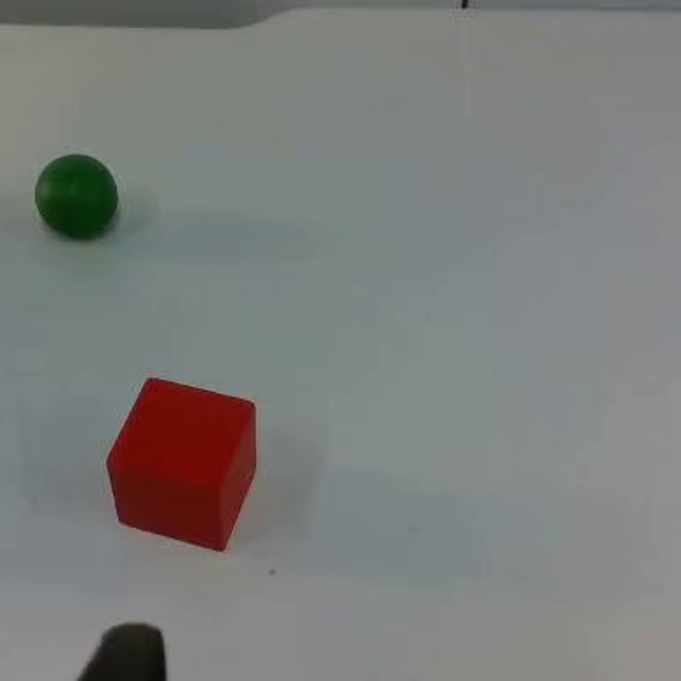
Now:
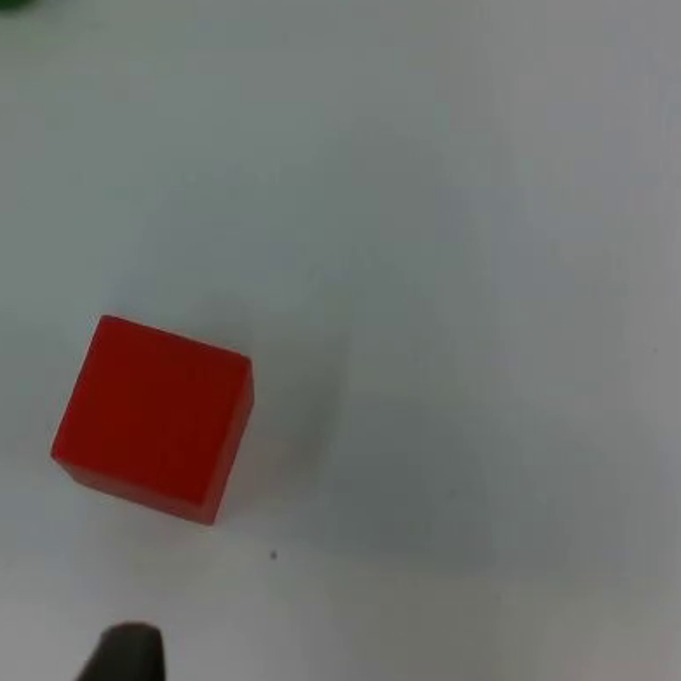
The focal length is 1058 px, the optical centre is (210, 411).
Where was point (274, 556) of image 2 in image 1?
[272, 575]
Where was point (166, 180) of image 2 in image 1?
[193, 335]
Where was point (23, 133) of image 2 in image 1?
[91, 307]
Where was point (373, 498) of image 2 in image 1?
[350, 537]
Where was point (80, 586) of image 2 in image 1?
[116, 595]
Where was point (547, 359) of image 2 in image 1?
[480, 447]
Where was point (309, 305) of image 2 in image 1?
[299, 411]
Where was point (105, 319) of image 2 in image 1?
[149, 380]
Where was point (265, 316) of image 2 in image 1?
[266, 418]
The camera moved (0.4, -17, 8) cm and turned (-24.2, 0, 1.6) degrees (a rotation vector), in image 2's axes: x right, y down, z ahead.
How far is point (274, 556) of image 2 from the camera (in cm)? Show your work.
Match in image 1: (272, 575)
Lens distortion: small
With the camera's turn undone = (272, 575) rotated by (24.2, 0, -1.6) degrees = (272, 118)
Shift in y = 118 − 556 = -438 px
Pixels from centre = 118 − 411 = -293 px
Depth = (focal length × move down − pixels from centre × move ahead) ÷ shift = (1058 × (-17) − (-293) × 8) ÷ (-438) = (-17986 − (-2344)) ÷ (-438) = -15642 ÷ (-438) = 35.7 cm
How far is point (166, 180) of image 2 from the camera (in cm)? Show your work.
Match in image 1: (193, 335)
Lens distortion: small
With the camera's turn undone = (193, 335) rotated by (24.2, 0, -1.6) degrees = (181, -158)
Shift in y = -158 − 180 = -338 px
Pixels from centre = -158 − 411 = -569 px
Depth = (focal length × move down − pixels from centre × move ahead) ÷ shift = (1058 × (-17) − (-569) × 8) ÷ (-338) = (-17986 − (-4552)) ÷ (-338) = -13434 ÷ (-338) = 39.7 cm
